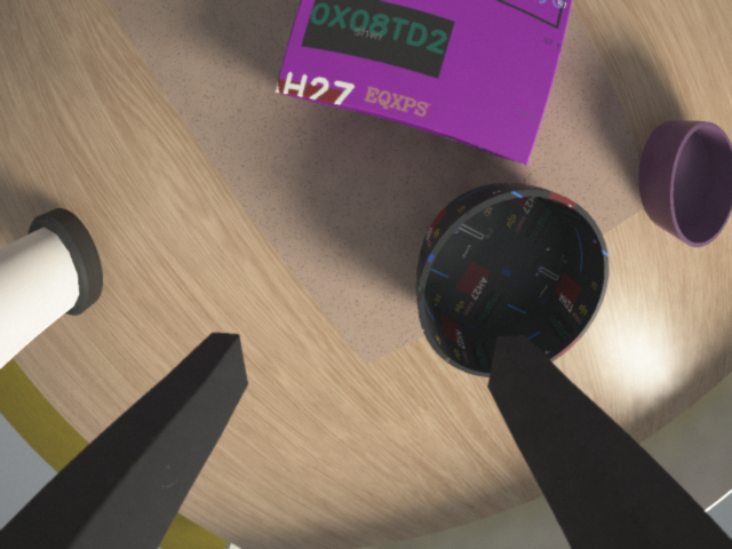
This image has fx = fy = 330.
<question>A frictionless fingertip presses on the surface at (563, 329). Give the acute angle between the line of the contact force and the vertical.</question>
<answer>87 degrees</answer>
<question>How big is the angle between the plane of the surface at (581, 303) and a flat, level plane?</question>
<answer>87 degrees</answer>
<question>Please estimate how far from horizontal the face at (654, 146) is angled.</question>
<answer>86 degrees</answer>
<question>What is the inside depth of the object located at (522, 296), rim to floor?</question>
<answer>1.6 inches</answer>
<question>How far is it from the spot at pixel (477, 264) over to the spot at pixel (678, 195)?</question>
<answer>6.1 inches</answer>
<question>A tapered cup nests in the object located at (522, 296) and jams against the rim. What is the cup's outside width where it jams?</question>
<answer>3.8 inches</answer>
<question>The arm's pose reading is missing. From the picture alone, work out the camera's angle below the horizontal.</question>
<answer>65 degrees</answer>
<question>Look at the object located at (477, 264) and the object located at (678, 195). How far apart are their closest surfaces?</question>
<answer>2.3 inches</answer>
